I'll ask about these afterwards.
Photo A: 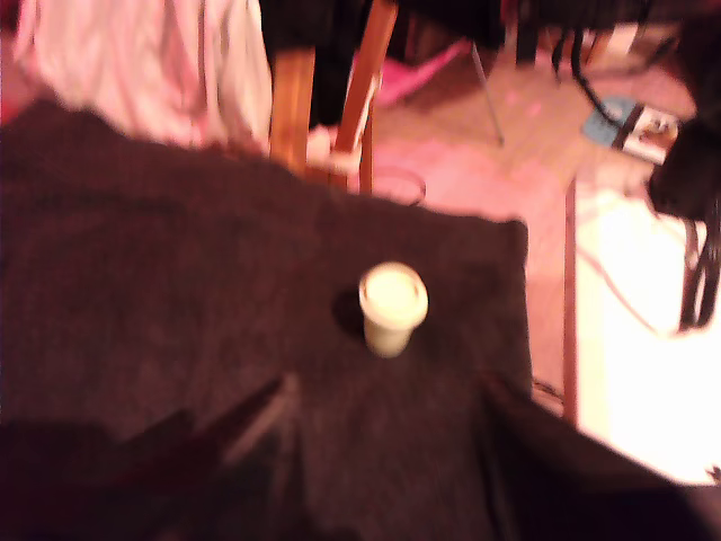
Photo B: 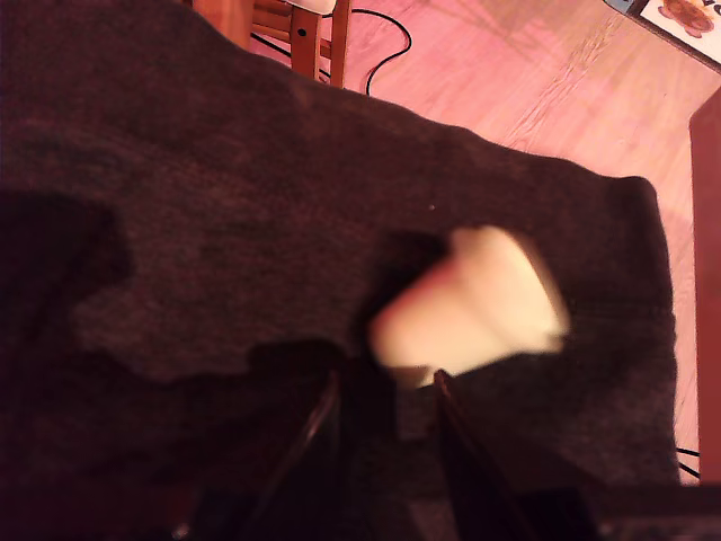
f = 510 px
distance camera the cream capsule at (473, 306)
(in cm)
15.2 cm
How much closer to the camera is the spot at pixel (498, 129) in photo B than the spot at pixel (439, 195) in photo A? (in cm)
33.3 cm
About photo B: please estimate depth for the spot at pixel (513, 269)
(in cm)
16.1 cm
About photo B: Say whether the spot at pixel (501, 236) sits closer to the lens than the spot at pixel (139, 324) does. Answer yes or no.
no
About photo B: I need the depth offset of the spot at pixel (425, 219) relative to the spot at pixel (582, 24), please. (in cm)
-131.7 cm
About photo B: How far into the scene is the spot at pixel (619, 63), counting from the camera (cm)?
144.1 cm
